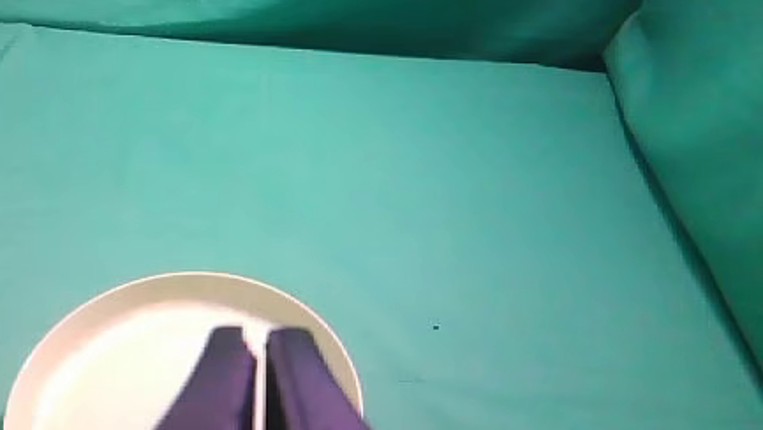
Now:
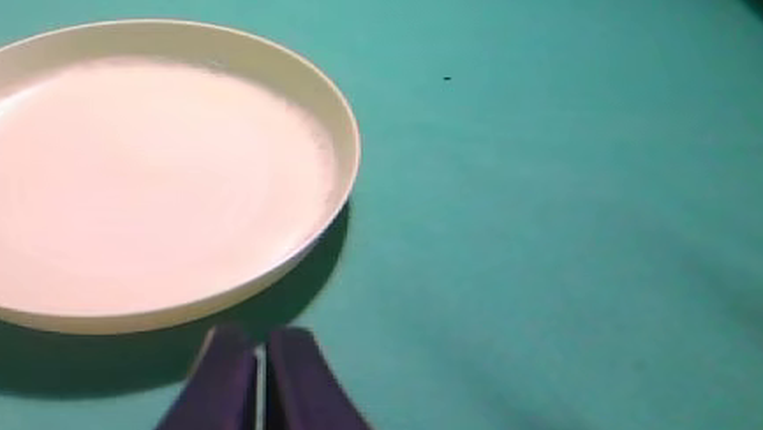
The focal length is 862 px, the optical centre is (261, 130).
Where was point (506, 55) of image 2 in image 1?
[484, 302]
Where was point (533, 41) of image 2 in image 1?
[506, 287]
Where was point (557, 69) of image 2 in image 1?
[524, 320]
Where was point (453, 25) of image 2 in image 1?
[444, 266]
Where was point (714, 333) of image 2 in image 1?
out of view
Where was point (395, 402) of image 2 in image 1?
out of view
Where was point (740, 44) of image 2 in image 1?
[674, 300]
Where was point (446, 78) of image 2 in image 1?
[434, 325]
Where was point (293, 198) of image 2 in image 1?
out of view
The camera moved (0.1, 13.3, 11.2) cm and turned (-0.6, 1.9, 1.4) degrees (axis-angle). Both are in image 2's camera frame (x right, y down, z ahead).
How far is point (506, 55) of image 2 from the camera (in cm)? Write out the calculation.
In image 1: (484, 302)
Lens distortion: small
Corrected for the turn = (484, 302) rotated by (0.6, -1.9, -1.4) degrees = (457, 286)
Shift in y = 286 - 55 = 231 px
Pixels from centre = 286 - 130 = 156 px
Depth = (focal length * move down - pixels from centre * move ahead) / shift = (862 * 13.3 - 156 * 11.2) / 231 = (11464.6 - 1747.2) / 231 = 9717.4 / 231 = 42.1 cm
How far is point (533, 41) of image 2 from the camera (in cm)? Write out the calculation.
In image 1: (506, 287)
Lens distortion: small
Corrected for the turn = (506, 287) rotated by (0.6, -1.9, -1.4) degrees = (479, 271)
Shift in y = 271 - 41 = 230 px
Pixels from centre = 271 - 130 = 141 px
Depth = (focal length * move down - pixels from centre * move ahead) / shift = (862 * 13.3 - 141 * 11.2) / 230 = (11464.6 - 1579.2) / 230 = 9885.4 / 230 = 43.0 cm
